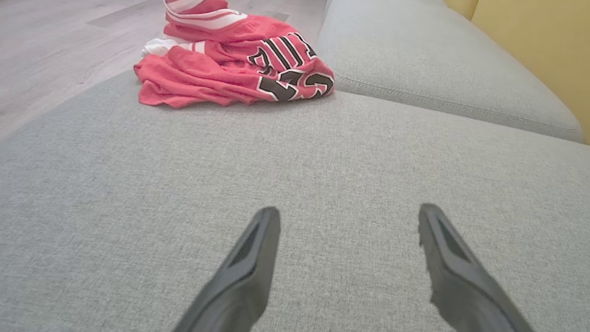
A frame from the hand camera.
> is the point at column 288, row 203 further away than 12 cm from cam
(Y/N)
Y
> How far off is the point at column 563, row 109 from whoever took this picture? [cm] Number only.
65.0
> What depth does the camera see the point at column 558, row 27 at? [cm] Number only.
82.3
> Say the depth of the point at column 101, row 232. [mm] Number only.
226
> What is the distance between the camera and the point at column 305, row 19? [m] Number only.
2.306
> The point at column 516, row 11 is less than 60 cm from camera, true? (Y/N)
N
